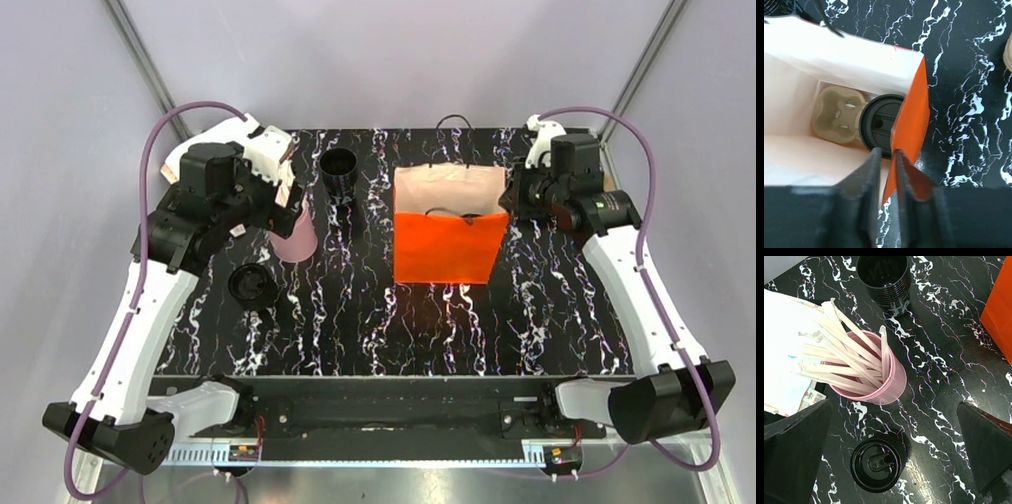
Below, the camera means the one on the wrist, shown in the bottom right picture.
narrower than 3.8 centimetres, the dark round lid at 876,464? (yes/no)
no
